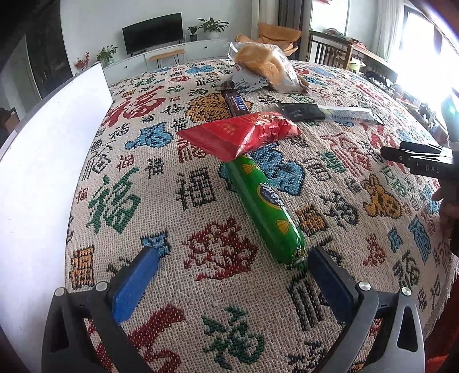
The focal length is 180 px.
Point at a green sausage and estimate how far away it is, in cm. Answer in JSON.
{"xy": [265, 209], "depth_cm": 10.6}
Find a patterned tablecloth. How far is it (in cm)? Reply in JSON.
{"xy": [200, 195], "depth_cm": 13.6}
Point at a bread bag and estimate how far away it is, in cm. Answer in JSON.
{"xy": [266, 64], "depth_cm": 20.0}
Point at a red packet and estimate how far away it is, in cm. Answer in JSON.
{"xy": [237, 133], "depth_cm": 11.4}
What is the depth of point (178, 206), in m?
0.130
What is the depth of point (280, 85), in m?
0.233
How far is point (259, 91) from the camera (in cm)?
24.8
